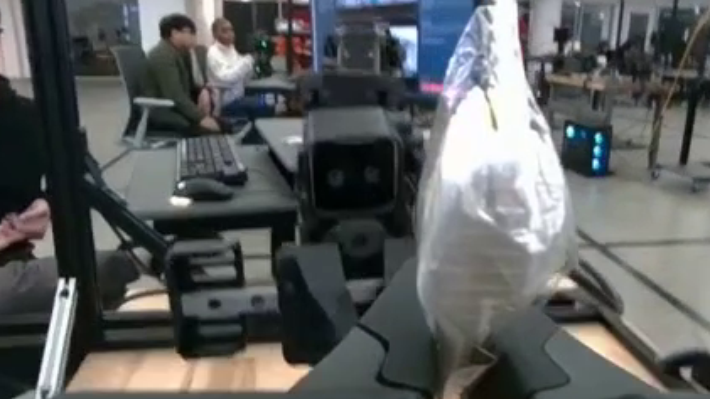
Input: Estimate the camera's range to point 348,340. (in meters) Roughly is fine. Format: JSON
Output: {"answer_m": 0.07}
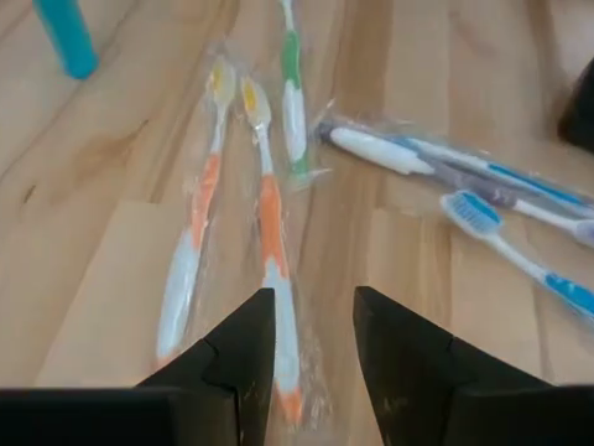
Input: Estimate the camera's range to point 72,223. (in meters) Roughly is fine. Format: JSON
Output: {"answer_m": 0.20}
